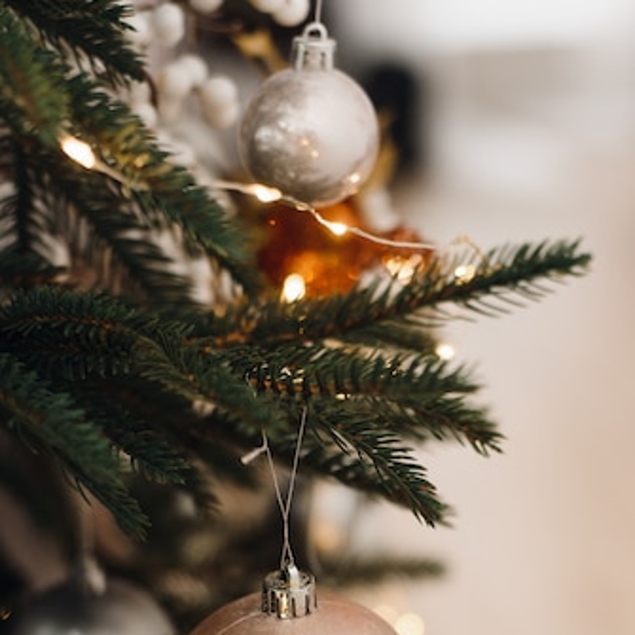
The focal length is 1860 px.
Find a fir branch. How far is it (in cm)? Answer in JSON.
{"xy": [412, 298], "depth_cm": 53.9}
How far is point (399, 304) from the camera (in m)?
0.540
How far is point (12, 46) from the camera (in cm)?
45.6
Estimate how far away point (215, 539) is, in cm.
87.0
